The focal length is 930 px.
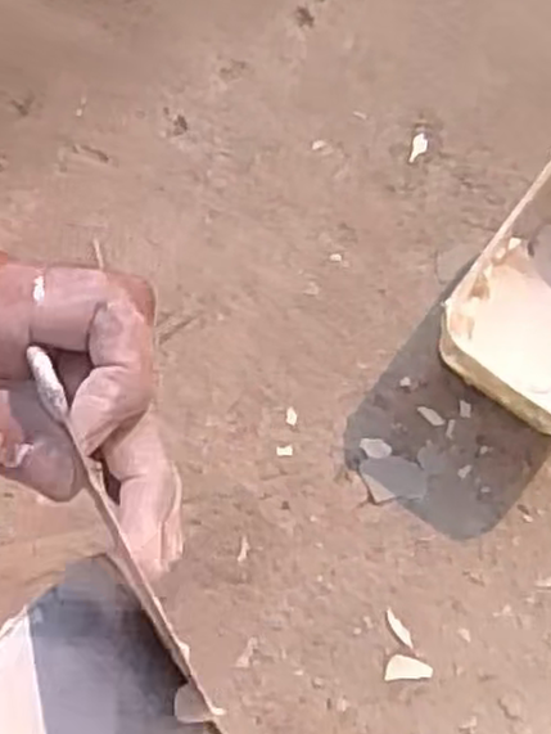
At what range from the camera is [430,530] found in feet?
2.293

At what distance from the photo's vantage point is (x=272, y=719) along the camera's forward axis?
0.684 meters

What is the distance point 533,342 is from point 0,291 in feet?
1.768

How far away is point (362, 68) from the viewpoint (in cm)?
76.9

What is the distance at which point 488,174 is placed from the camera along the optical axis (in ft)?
2.458

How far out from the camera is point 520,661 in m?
0.676

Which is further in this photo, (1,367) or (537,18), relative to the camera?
(537,18)

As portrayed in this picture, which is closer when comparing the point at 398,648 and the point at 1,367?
the point at 1,367

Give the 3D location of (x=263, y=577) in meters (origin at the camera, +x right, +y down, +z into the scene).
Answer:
(-0.008, 0.158, 0.700)

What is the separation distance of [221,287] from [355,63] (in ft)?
0.717

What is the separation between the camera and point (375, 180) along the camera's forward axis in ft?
2.467

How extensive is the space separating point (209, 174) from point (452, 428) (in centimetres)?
28.5

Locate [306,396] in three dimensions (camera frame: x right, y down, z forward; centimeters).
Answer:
(2.4, 2.3, 72.3)

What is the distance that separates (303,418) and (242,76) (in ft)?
0.971

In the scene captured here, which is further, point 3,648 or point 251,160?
point 251,160

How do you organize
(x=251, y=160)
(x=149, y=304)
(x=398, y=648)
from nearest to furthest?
(x=149, y=304)
(x=398, y=648)
(x=251, y=160)

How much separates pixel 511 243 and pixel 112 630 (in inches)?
20.36

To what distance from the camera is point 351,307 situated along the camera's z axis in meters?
0.735

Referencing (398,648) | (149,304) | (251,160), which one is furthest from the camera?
(251,160)

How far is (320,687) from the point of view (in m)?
0.686

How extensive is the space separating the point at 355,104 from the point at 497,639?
17.08 inches

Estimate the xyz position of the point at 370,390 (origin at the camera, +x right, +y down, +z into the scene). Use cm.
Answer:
(7.4, 1.8, 71.8)

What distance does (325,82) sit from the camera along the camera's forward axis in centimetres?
77.2
